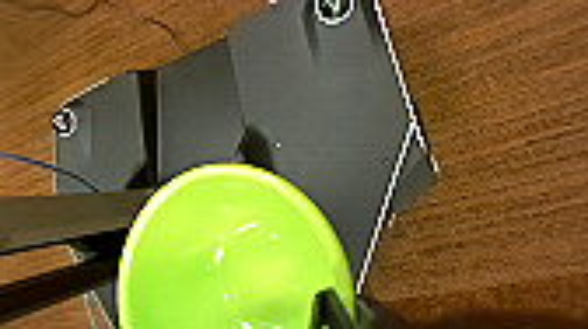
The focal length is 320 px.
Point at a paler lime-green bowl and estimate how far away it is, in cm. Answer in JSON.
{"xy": [232, 253], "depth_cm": 16.6}
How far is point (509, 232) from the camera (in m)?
0.592
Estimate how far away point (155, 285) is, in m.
0.149
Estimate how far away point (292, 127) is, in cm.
44.6
